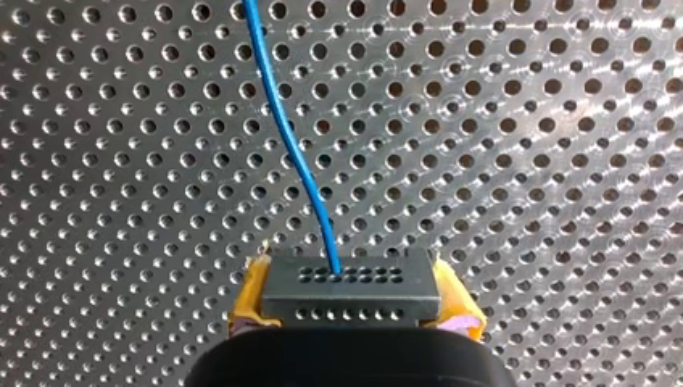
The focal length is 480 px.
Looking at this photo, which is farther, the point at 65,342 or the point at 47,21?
the point at 65,342

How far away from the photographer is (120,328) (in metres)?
0.340

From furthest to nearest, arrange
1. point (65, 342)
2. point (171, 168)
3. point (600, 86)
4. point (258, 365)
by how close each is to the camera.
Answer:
1. point (65, 342)
2. point (171, 168)
3. point (600, 86)
4. point (258, 365)

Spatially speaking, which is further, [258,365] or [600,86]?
[600,86]

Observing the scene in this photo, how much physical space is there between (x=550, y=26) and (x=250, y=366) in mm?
230

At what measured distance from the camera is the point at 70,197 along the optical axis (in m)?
0.302

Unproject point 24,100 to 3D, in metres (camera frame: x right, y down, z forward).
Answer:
(-0.183, -0.061, 0.279)

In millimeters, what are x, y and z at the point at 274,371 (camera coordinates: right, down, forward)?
(-11, 25, 75)

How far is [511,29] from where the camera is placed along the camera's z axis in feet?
0.793

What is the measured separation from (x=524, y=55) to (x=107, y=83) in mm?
224

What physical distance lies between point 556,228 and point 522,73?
0.304 ft

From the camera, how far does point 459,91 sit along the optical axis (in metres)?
0.256

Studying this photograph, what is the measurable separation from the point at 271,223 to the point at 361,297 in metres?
0.193

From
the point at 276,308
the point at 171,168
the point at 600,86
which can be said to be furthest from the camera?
the point at 171,168

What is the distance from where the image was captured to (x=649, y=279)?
0.952 feet

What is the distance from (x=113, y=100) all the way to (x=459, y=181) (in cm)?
20.1

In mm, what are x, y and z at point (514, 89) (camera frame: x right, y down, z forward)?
(90, -62, 255)

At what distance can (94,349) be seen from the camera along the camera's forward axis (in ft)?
1.149

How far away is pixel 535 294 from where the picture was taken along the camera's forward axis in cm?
30.1

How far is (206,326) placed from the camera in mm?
333

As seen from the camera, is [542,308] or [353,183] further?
[542,308]

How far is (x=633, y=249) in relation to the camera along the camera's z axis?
28.3cm

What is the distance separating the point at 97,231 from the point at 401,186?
0.194m
